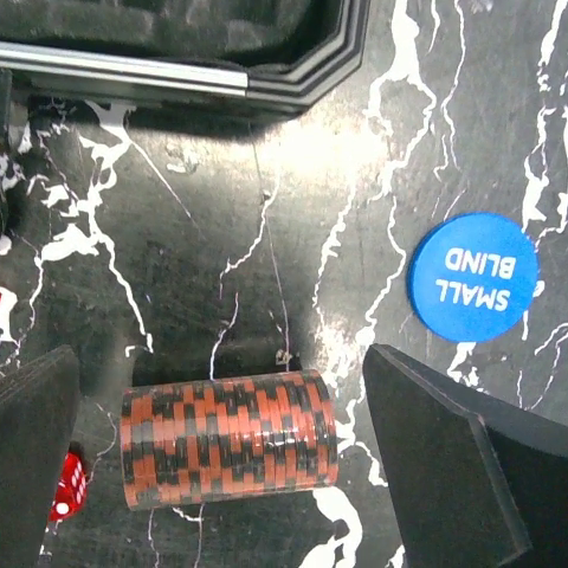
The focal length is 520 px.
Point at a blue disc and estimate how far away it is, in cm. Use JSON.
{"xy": [473, 269], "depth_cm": 18.7}
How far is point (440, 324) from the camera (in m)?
0.191
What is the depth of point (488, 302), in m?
0.190
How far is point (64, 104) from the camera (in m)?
0.168
